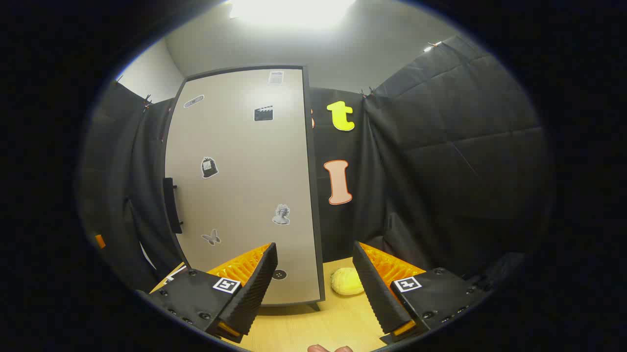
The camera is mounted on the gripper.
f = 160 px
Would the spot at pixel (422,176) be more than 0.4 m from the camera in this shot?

Yes.

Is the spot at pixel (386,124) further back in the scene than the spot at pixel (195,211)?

Yes.

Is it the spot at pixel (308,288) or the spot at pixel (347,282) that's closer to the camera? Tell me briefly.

Should be the spot at pixel (308,288).

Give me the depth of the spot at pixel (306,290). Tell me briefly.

Close to 0.363 m.

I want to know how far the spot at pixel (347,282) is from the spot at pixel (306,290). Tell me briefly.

Estimated: 0.341 m.

